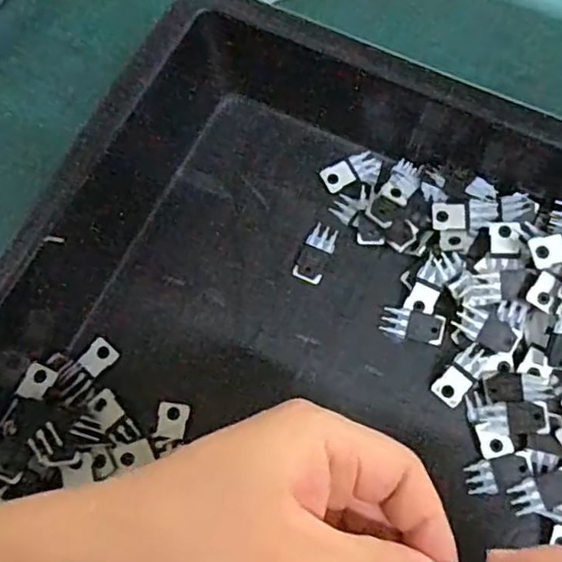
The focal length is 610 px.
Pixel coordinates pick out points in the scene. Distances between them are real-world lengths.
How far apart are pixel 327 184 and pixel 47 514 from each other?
22.5 cm

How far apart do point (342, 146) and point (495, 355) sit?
14.8 cm

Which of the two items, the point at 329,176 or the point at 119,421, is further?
the point at 329,176

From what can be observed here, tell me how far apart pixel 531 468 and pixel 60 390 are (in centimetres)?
24.0

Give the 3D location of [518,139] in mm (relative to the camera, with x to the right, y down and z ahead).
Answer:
(130, -77, 323)

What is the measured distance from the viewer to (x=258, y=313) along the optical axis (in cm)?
34.2

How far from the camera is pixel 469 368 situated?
0.314 meters

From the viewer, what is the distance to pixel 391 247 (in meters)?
0.338

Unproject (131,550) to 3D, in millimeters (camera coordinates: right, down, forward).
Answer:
(-44, 80, 191)

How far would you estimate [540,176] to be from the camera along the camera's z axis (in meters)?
0.324

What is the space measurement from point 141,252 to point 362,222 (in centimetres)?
12.6

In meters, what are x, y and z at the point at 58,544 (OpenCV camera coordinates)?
(-0.066, 0.079, 0.192)

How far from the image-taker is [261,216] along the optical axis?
356 mm

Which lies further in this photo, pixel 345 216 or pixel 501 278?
pixel 345 216

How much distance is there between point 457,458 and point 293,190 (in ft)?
0.563

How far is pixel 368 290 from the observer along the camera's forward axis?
0.338m

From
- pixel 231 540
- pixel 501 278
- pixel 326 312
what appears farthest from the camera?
pixel 326 312

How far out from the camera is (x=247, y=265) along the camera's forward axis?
348 mm

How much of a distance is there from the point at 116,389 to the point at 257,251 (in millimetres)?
105

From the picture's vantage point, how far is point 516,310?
30.8cm

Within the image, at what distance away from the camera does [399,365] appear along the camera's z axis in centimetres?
32.6

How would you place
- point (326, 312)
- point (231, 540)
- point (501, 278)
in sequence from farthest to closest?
point (326, 312) → point (501, 278) → point (231, 540)

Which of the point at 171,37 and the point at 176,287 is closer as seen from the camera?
the point at 171,37
